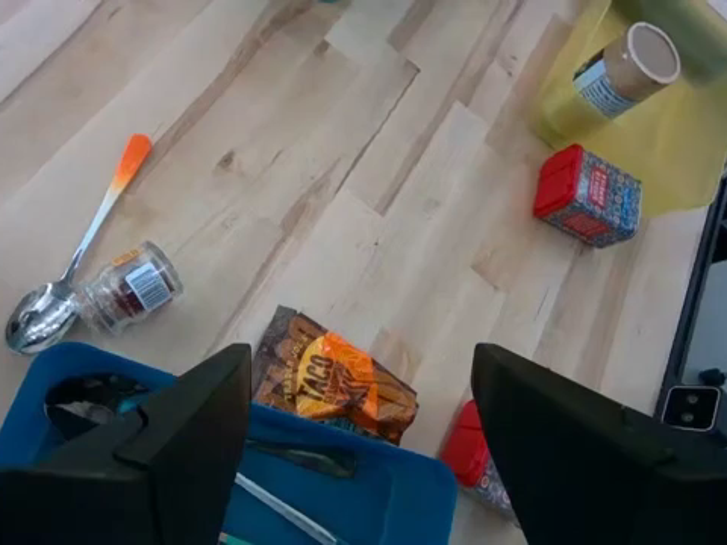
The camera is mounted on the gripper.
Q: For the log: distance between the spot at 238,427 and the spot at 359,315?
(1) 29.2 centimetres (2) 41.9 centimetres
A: 1
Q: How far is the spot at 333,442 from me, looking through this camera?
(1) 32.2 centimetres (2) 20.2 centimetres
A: 1
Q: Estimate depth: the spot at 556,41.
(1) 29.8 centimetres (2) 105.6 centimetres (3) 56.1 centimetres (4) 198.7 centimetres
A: 3
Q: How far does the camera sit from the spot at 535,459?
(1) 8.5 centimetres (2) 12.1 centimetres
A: 1
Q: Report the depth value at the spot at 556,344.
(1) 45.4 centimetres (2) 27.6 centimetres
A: 1
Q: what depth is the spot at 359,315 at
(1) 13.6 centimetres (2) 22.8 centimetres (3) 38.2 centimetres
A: 3
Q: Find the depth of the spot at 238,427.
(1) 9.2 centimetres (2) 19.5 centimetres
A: 1
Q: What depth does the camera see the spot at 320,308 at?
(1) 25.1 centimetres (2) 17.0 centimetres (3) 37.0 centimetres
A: 3
